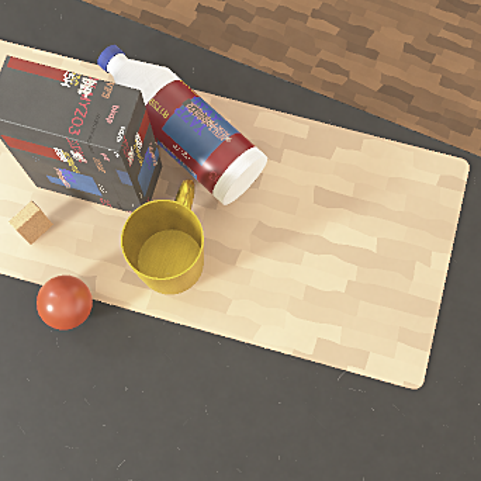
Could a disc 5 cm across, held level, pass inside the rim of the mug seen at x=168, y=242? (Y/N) Y.
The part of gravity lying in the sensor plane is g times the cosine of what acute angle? 75°.
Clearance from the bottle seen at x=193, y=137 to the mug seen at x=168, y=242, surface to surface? 1 cm.
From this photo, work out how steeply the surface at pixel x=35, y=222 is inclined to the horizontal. 89°.
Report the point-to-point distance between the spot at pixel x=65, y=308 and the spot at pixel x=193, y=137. 22 cm.
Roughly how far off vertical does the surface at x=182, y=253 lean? 90°.
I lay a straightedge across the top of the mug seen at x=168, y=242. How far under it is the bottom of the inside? 9 cm.
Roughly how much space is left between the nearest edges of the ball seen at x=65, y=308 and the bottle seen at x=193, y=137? 16 cm.
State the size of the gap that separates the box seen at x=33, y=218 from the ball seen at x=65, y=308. 5 cm.
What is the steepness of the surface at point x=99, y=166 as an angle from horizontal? 90°.
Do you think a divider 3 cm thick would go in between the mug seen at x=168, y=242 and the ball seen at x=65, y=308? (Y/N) Y.
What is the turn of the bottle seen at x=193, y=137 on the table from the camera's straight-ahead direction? 45°.
